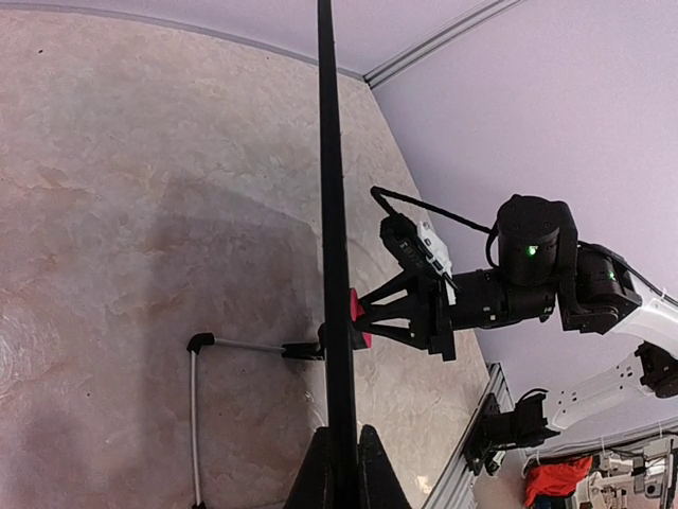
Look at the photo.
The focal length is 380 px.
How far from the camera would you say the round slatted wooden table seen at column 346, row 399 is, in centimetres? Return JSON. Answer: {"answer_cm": null}
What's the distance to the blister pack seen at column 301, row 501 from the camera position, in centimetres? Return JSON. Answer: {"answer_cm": null}
Find the table and give the pixel. Return JSON. Answer: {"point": [127, 159]}
